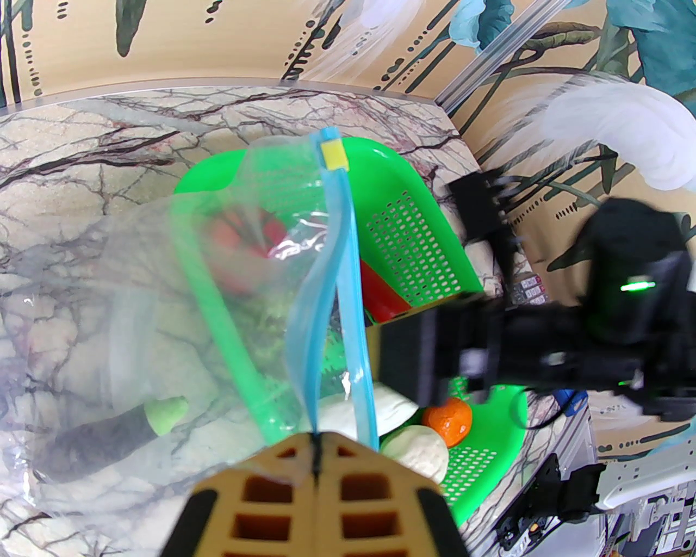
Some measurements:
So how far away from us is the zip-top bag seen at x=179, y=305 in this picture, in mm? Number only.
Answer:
307
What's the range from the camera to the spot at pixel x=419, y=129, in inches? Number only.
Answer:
24
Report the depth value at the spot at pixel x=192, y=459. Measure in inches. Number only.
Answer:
10
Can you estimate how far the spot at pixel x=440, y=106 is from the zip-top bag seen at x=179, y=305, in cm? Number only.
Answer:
72
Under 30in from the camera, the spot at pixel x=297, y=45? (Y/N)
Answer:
Y
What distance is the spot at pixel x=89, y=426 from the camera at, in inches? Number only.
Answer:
9
